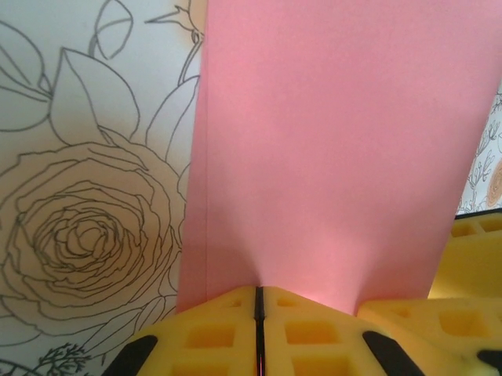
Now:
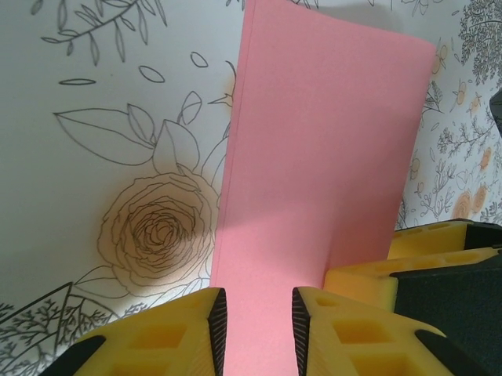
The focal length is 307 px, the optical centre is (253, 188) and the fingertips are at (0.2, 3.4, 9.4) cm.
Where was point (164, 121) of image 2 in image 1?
[62, 52]
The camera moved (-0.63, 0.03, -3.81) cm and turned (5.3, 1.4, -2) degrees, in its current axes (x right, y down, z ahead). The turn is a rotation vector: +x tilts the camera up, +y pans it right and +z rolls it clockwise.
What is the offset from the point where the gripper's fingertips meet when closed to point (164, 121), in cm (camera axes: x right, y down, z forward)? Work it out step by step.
Same point in image 1: (62, 52)
Lens distortion: small
With the camera's turn undone = (62, 52) rotated by (-5.3, -1.4, 2) degrees = (63, 77)
Parallax in x = 63 - 164 = -101 px
Pixels from centre = 63 - 253 = -190 px
Depth = (focal length * move right - pixels from centre * move ahead) / parallax = (307 * (-0.63) - (-190) * (-3.81)) / (-101) = (-193.41 - 723.9) / (-101) = -917.31 / (-101) = 9.1 cm
Right of the camera = (x - centre x) * depth / focal length = (164 - 253) * 9.1 / 307 = -2.6 cm
Down from the camera = (y - centre y) * depth / focal length = (121 - 188) * 9.1 / 307 = -2.0 cm
Offset = (right, down, depth) - fingertips = (-2.6, -2.0, 9.1) - (0.2, 3.4, 9.4) = (-2.8, -5.4, -0.3) cm
Between the fingers? no
